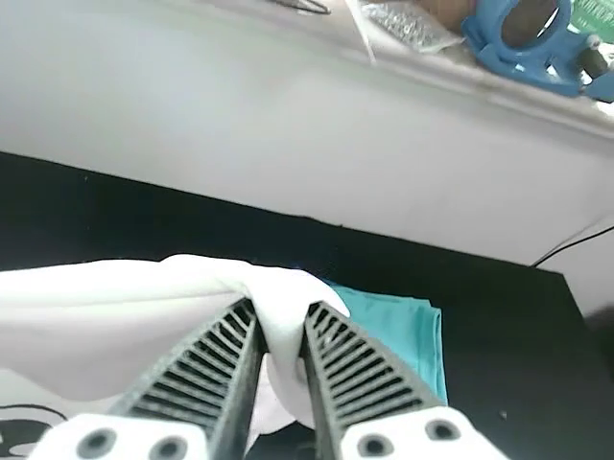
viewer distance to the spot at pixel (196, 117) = 476 millimetres
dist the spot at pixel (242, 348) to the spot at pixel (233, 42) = 368 millimetres
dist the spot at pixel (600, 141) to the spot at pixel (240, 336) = 486 millimetres
